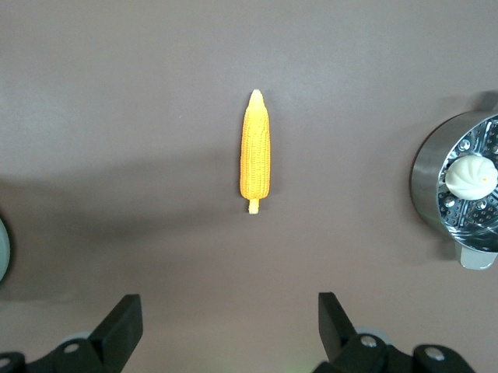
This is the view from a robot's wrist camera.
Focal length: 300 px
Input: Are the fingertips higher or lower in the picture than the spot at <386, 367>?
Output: The fingertips are higher in the picture.
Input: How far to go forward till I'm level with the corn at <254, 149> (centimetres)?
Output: The corn at <254, 149>: 33.8 cm.
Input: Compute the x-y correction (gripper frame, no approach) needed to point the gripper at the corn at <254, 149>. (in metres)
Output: The gripper should go 0.020 m to the right and 0.083 m up.
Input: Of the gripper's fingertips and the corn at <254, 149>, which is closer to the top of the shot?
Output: The corn at <254, 149> is closer to the top edge than the gripper's fingertips.
